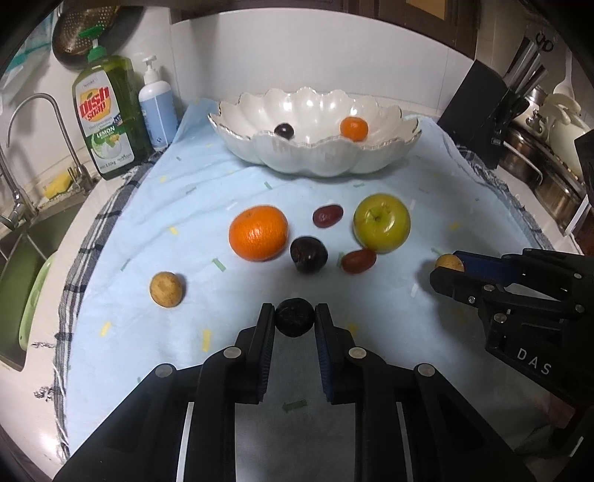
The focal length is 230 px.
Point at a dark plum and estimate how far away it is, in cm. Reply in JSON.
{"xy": [308, 255], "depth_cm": 16.1}
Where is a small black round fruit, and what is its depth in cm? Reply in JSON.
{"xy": [294, 317], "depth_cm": 11.2}
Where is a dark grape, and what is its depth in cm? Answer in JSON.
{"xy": [284, 130], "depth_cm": 30.0}
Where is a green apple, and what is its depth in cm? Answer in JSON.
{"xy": [381, 222], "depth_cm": 16.0}
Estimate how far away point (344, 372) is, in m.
0.070
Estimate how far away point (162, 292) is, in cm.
13.9
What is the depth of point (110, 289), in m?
0.152
